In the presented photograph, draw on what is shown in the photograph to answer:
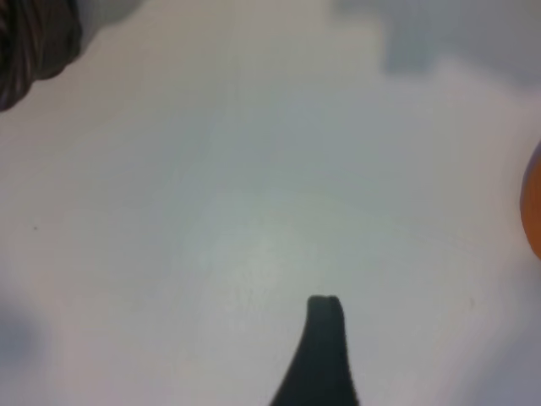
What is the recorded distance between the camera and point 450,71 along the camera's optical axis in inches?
10.66

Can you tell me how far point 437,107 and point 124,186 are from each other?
0.706 feet

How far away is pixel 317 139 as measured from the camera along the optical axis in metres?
0.28

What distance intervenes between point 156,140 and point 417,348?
0.734 ft

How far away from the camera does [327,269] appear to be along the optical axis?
0.29m

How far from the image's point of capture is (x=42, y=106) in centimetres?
30.8

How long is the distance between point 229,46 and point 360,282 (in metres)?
0.18

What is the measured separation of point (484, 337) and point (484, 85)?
0.16 meters

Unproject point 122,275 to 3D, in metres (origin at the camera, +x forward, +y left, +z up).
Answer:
(0.309, 0.106, -0.058)

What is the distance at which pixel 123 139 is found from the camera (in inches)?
11.90

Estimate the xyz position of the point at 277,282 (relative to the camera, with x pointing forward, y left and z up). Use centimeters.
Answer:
(29.6, -0.3, -6.0)

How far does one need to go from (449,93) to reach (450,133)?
0.081 feet

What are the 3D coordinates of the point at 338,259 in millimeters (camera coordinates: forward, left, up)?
(290, -44, -44)

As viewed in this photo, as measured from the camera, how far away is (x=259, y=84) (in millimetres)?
288

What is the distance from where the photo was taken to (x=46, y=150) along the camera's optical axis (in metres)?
0.31

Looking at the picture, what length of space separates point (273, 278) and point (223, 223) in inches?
2.00

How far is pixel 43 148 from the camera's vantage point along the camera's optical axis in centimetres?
31.0

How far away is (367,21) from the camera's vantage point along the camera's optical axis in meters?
0.28
